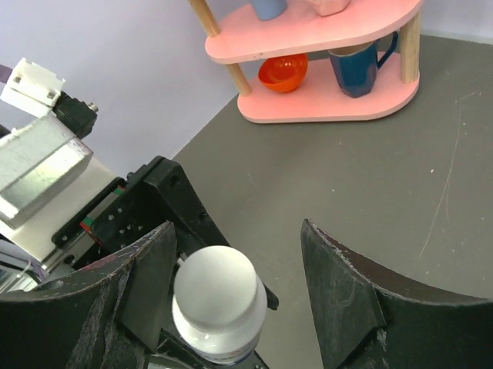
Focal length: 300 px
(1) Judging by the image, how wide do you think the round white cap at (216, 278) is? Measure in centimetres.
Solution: 3.8 centimetres
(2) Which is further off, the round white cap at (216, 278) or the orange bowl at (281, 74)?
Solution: The orange bowl
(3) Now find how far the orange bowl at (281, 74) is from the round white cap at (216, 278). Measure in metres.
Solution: 0.620 metres
